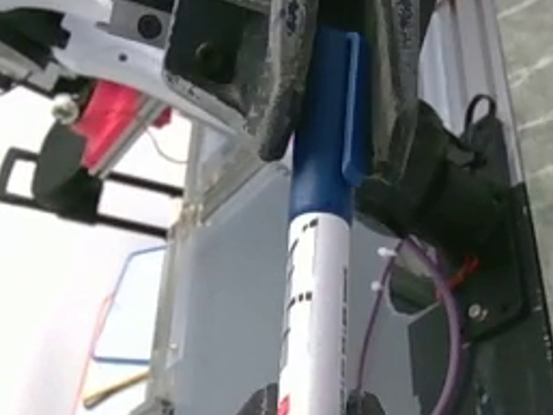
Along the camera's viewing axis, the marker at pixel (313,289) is 130 millimetres out.
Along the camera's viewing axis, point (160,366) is 1041 millimetres out.
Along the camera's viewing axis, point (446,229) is 609 millimetres out.
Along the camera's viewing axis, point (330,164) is 139 millimetres out.
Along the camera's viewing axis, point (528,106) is 675 millimetres out.
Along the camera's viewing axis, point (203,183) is 1182 millimetres out.
